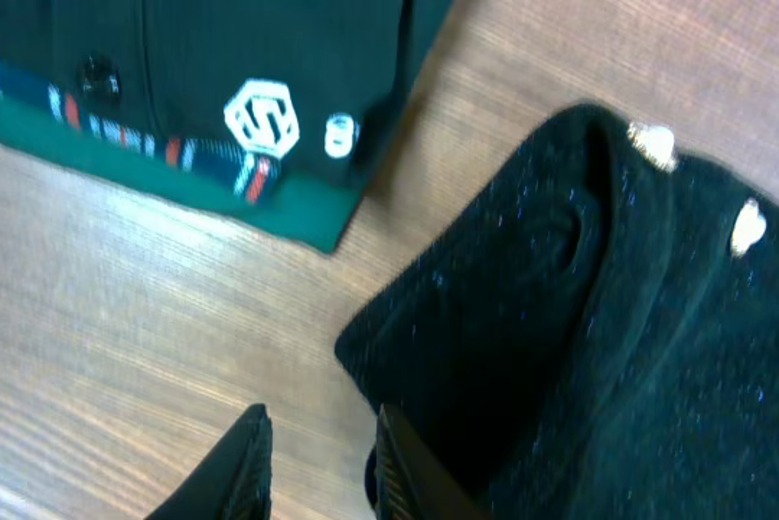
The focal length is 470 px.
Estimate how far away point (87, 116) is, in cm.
17.2
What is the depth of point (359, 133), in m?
0.136
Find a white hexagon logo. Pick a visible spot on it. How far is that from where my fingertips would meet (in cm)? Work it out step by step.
Where the fingertips would meet: pixel (323, 427), depth ≈ 9.5 cm
White hexagon logo: pixel (261, 119), depth ≈ 13.8 cm
Forward = object depth - fingertip depth = 13.8 - 9.5 = 4.3 cm
Right of the fingertips ≈ -1.9 cm
Down from the fingertips ≈ -7.6 cm
Straight-line distance = √(forward² + right² + down²) = √(4.3² + (-1.9)² + (-7.6)²) = 8.9 cm
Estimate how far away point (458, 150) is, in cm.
23.5
